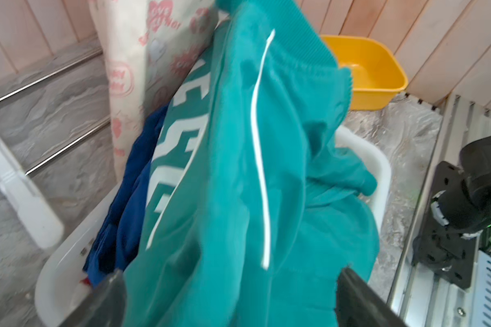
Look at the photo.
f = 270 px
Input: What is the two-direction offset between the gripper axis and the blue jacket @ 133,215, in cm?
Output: 9 cm to the left, then 10 cm down
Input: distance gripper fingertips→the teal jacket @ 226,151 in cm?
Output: 5 cm
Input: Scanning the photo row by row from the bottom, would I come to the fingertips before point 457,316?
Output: no
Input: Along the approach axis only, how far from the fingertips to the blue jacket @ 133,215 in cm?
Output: 14 cm
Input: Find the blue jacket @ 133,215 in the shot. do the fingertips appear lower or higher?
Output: lower
